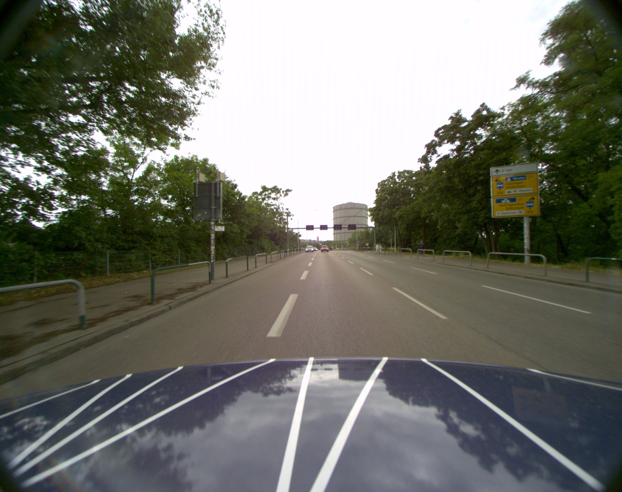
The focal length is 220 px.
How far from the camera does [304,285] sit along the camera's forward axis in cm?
873

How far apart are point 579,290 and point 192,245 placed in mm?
19629

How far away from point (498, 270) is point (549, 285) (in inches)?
147

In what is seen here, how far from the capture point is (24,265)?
7.28 m

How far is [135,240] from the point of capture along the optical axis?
11538mm

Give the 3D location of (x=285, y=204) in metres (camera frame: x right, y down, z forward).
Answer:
(-4.97, -8.07, 40.10)

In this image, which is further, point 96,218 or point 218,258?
point 218,258

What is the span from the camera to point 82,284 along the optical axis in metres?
8.66

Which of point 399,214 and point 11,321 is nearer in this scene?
point 11,321

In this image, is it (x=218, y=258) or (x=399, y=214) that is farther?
(x=399, y=214)

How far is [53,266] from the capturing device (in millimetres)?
7988

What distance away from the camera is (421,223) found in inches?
1212

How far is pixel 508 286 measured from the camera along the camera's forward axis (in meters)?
8.29

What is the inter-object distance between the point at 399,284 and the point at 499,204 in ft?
34.1

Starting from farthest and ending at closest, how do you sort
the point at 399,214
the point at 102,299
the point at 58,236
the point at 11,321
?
the point at 399,214
the point at 58,236
the point at 102,299
the point at 11,321

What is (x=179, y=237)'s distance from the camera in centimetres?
1644

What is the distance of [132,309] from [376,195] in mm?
35313

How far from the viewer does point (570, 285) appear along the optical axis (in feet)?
25.8

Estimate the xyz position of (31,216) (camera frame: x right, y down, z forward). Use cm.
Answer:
(-993, -111, 773)

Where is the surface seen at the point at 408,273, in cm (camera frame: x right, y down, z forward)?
(526, 136, 1188)

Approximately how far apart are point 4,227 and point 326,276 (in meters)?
13.3

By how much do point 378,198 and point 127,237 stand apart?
1129 inches

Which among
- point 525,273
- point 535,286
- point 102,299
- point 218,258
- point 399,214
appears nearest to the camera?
point 102,299
